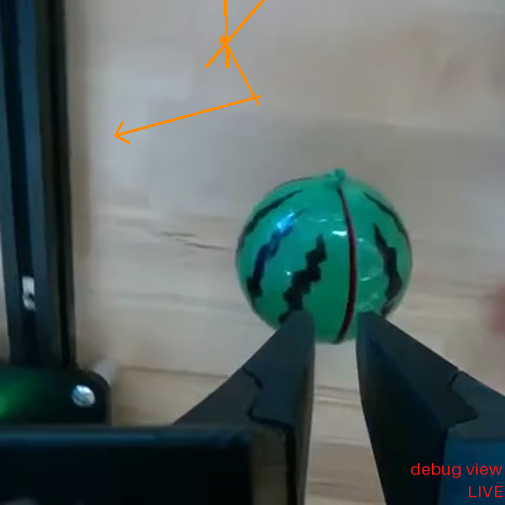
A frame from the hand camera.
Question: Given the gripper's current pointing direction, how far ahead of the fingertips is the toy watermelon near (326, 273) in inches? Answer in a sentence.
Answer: Along the tool axis, the toy watermelon near (326, 273) sits beyond the tool tip by 1.4 inches.

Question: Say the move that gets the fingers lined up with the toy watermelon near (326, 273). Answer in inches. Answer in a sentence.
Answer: The in-plane displacement between the gripper axis and the toy watermelon near (326, 273) amounts to 0.1 inches left and 0.1 inches up.

